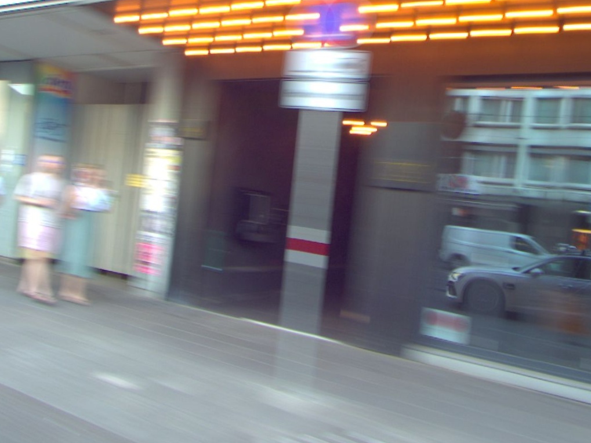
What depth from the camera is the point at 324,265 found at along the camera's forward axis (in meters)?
11.4

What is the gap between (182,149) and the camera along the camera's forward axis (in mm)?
8007

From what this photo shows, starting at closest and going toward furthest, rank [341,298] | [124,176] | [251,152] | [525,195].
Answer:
1. [525,195]
2. [251,152]
3. [124,176]
4. [341,298]

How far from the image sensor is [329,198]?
11307 millimetres

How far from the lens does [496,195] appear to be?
600 centimetres

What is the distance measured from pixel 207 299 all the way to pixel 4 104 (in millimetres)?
5497

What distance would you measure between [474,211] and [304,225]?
453cm

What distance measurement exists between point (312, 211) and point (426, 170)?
4702 mm

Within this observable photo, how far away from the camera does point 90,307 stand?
7.29 metres

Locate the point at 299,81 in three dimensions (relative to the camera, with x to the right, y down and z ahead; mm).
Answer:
(31, -1032, 4398)

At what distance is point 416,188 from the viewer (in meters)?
6.23

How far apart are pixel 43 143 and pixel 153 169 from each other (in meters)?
3.12

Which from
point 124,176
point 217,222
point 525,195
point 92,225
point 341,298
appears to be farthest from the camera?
point 341,298

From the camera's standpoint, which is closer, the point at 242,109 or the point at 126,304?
the point at 126,304

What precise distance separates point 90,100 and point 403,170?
7094 millimetres

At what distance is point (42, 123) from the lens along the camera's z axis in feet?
33.0

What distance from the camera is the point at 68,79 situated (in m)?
10.4

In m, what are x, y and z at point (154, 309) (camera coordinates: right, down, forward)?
(-1.86, 1.13, 7.56)

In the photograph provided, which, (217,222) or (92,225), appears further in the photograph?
(217,222)

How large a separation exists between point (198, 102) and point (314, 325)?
332 cm

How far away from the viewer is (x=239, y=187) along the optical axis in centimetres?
876

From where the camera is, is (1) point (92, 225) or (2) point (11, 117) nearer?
(1) point (92, 225)

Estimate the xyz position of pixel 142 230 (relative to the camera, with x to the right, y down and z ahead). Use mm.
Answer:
(-2222, 131, 8341)
